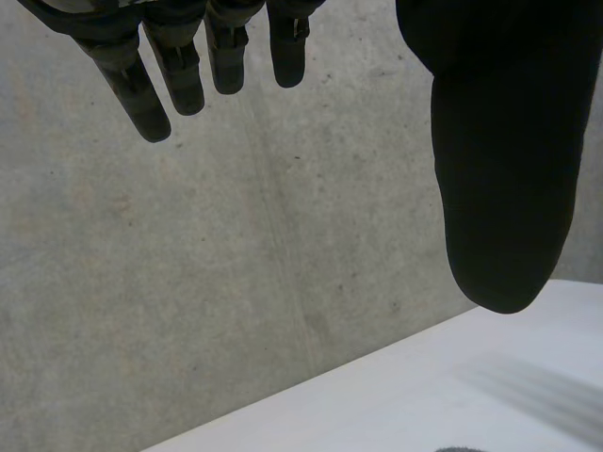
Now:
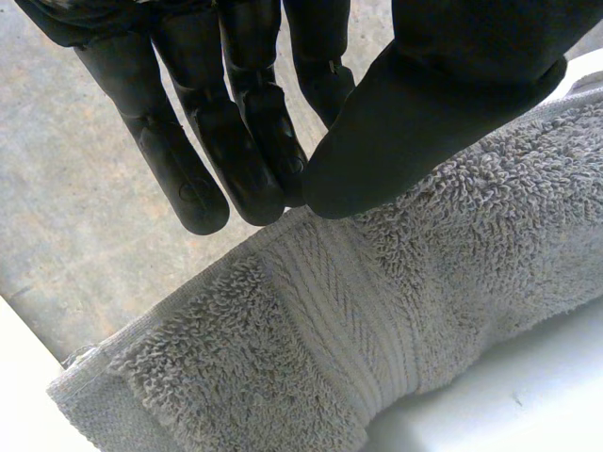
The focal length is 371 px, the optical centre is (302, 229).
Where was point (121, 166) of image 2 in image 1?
[108, 318]
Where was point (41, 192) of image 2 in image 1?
[22, 332]
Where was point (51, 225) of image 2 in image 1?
[19, 366]
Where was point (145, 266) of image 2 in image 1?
[100, 421]
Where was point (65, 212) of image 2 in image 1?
[38, 355]
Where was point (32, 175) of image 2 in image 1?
[20, 315]
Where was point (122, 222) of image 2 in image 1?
[91, 373]
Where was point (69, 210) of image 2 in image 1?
[43, 353]
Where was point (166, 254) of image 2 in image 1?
[125, 412]
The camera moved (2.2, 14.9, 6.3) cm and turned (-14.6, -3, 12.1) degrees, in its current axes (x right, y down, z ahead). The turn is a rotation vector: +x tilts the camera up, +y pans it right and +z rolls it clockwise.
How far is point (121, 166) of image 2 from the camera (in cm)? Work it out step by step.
Same point in image 1: (108, 318)
Lens distortion: small
Corrected for the turn = (108, 318) rotated by (14.6, 3, -12.1) degrees = (151, 256)
Parallax in y = 256 - 166 = 90 px
Pixels from centre = 256 - 229 = 27 px
Depth = (focal length * move down - pixels from centre * move ahead) / parallax = (371 * 14.9 - 27 * 6.3) / 90 = (5527.9 - 170.1) / 90 = 5357.8 / 90 = 59.5 cm
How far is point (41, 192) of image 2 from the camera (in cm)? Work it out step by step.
Same point in image 1: (22, 332)
Lens distortion: small
Corrected for the turn = (22, 332) rotated by (14.6, 3, -12.1) degrees = (80, 283)
Parallax in y = 283 - 192 = 91 px
Pixels from centre = 283 - 229 = 54 px
Depth = (focal length * move down - pixels from centre * move ahead) / parallax = (371 * 14.9 - 54 * 6.3) / 91 = (5527.9 - 340.2) / 91 = 5187.7 / 91 = 57.0 cm
